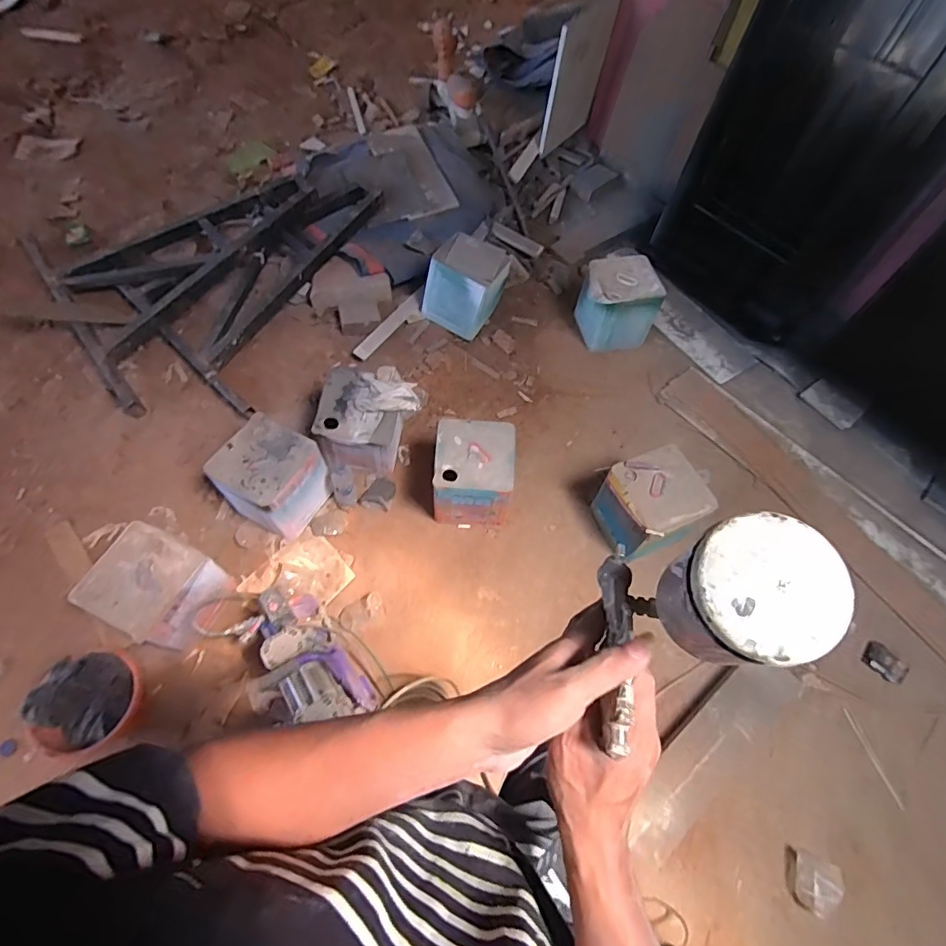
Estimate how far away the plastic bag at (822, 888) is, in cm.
117.9
